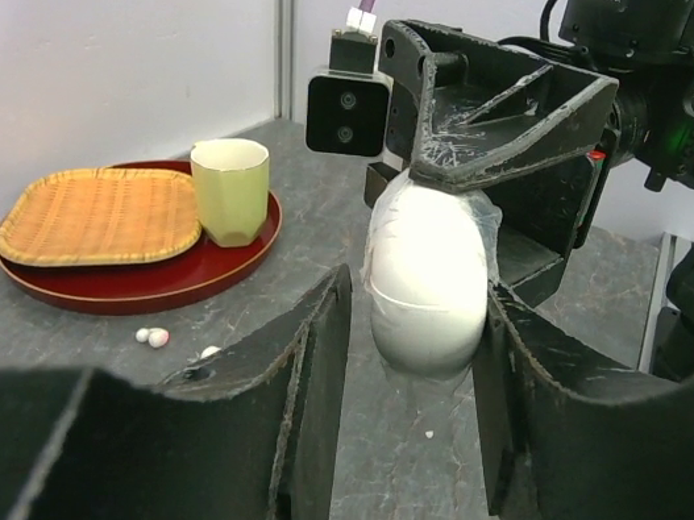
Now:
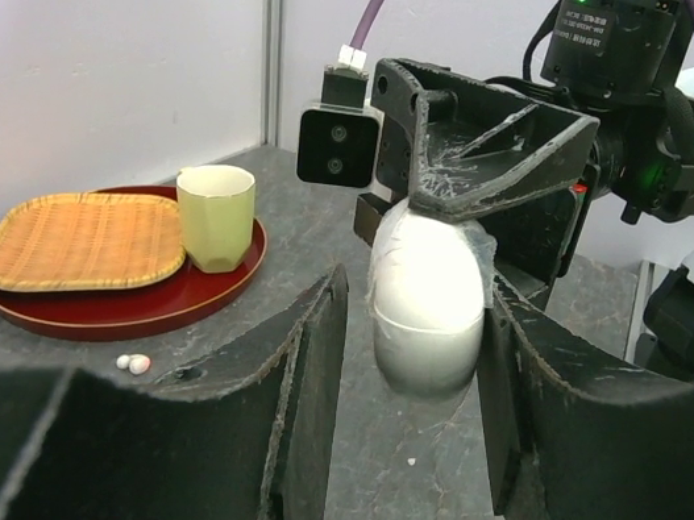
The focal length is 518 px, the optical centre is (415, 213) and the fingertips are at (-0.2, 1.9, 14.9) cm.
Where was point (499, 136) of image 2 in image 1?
[510, 100]
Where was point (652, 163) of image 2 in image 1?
[678, 126]
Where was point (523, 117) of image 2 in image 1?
[536, 80]
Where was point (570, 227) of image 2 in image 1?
[587, 196]
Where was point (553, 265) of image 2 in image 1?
[569, 236]
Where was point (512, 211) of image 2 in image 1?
[525, 179]
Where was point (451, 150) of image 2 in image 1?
[458, 116]
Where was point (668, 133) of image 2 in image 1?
out of view
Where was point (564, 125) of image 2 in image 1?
[580, 87]
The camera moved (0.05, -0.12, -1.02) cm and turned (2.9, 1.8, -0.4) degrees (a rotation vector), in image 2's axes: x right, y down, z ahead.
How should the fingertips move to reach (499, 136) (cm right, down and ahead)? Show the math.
Match in image 1: (510, 100)
Lens distortion: small
With the camera's turn undone = (510, 100) rotated by (-2.9, -1.8, 0.4) degrees = (493, 128)
Parallax in y = 128 − 136 = -8 px, too small to triangulate
Estimated depth ≈ 17.6 cm
Right of the camera = (x − centre x) × depth ÷ focal length = (499 − 415) × 17.6 ÷ 518 = 2.9 cm
Down from the camera = (y − centre y) × depth ÷ focal length = (136 − 213) × 17.6 ÷ 518 = -2.6 cm
Offset = (right, down, depth) − fingertips = (2.9, -2.6, 17.6) − (-0.2, 1.9, 14.9) = (3.1, -4.5, 2.7) cm
If I closed now, would that point be between the fingertips? no
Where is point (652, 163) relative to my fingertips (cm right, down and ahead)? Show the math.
Match in image 1: (678, 126)
Lens distortion: small
With the camera's turn undone = (678, 126) rotated by (-2.9, -1.8, 0.4) degrees = (657, 156)
Parallax in y = 156 − 163 = -7 px, too small to triangulate
Estimated depth ≈ 28.2 cm
Right of the camera = (x − centre x) × depth ÷ focal length = (652 − 415) × 28.2 ÷ 518 = 12.9 cm
Down from the camera = (y − centre y) × depth ÷ focal length = (163 − 213) × 28.2 ÷ 518 = -2.7 cm
Offset = (right, down, depth) − fingertips = (12.9, -2.7, 28.2) − (-0.2, 1.9, 14.9) = (13.1, -4.6, 13.3) cm
If I closed now, would that point be between the fingertips? no
